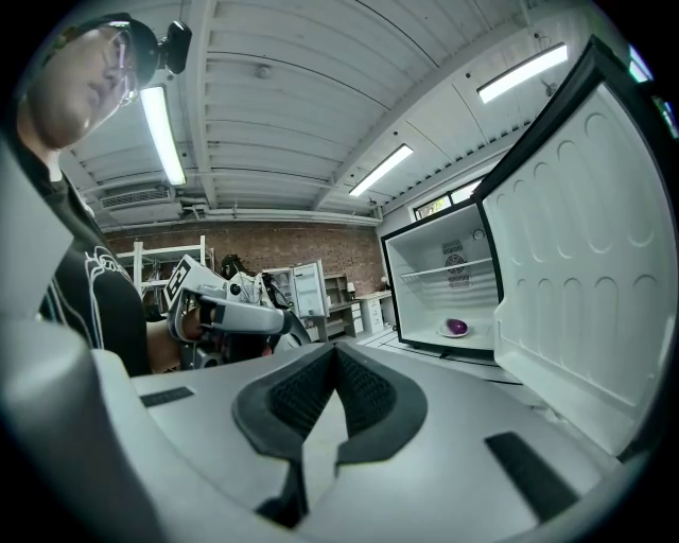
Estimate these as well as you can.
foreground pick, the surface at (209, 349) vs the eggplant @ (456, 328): the surface at (209, 349)
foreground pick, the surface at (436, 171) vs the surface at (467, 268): the surface at (467, 268)
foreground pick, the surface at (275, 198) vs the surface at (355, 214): the surface at (275, 198)
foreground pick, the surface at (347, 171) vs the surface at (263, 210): the surface at (347, 171)
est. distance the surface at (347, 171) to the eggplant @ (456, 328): 8.0 feet
